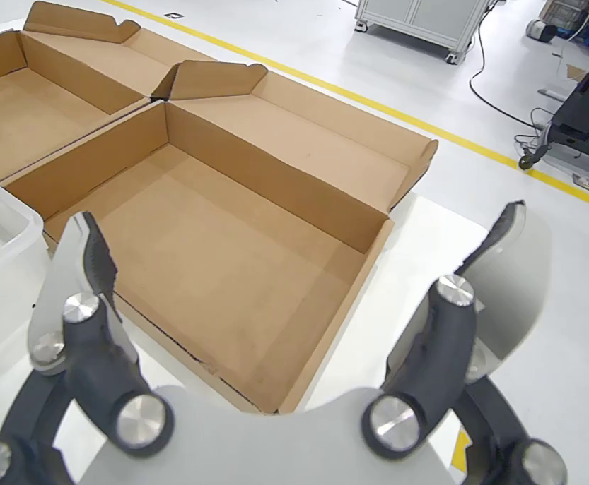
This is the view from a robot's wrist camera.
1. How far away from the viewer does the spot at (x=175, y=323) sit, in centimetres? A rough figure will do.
Looks like 32 cm.
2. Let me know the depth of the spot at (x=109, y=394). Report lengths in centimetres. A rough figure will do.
I'd say 7 cm.
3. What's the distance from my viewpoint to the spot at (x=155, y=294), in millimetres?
Estimated at 333 mm.
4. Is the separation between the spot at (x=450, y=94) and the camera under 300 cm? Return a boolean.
true
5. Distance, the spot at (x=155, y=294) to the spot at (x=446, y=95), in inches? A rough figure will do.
Best guess: 86 in.
